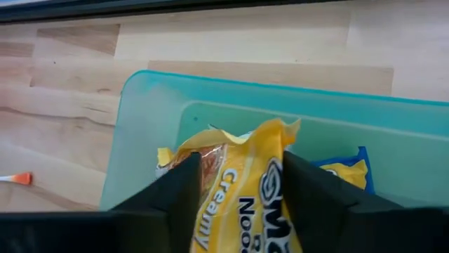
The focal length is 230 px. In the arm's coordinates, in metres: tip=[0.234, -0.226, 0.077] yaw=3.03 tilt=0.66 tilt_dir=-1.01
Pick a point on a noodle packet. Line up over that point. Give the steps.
Noodle packet: pixel (242, 200)
Where the gripper would land: (281, 162)
Error right in the picture ≈ 0.001 m
Error up in the picture ≈ -0.015 m
Picture right, in the arm's axes = (cos(yaw), sin(yaw)) = (cos(3.03), sin(3.03)) = (-0.994, 0.111)
Picture up, in the arm's axes = (-sin(yaw), cos(yaw)) = (-0.111, -0.994)
Move = error right · picture right + error up · picture up = 0.001 · (-0.994, 0.111) + (-0.015) · (-0.111, -0.994) = (0.001, 0.015) m
Target = tip + move = (0.234, -0.226) + (0.001, 0.015) = (0.235, -0.211) m
Length of the move = √(0.001² + 0.015²) = 0.015 m
Already lined up (within 0.02 m)? 0.015 < 0.02, so yes
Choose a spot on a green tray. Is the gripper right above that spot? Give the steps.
Green tray: pixel (151, 126)
Where the gripper would land: (281, 162)
Error right in the picture ≈ -0.131 m
Error up in the picture ≈ 0.036 m
Picture right, in the arm's axes = (cos(yaw), sin(yaw)) = (cos(3.03), sin(3.03)) = (-0.994, 0.111)
Picture up, in the arm's axes = (-sin(yaw), cos(yaw)) = (-0.111, -0.994)
Move = error right · picture right + error up · picture up = -0.131 · (-0.994, 0.111) + 0.036 · (-0.111, -0.994) = (0.126, -0.050) m
Target = tip + move = (0.234, -0.226) + (0.126, -0.050) = (0.360, -0.276) m
Length of the move = √(0.126² + (-0.050)²) = 0.136 m
Lined up (within 0.02 m)? 0.136 ≥ 0.02, so no
